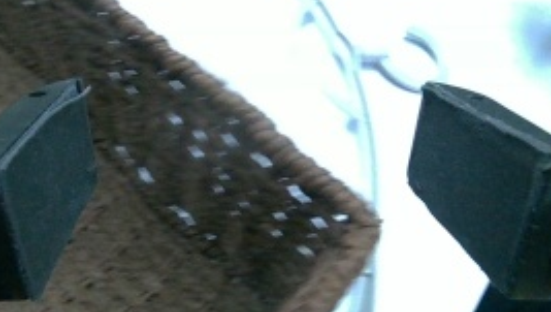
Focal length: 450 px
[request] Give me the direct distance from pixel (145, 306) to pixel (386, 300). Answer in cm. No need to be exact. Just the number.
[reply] 13
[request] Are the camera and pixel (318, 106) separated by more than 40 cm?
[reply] No.
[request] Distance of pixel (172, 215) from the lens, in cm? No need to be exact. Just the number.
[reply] 24
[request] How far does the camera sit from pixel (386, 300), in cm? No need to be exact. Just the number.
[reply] 25
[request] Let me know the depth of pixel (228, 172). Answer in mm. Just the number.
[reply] 173
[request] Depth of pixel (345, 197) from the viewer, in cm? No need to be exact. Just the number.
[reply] 14
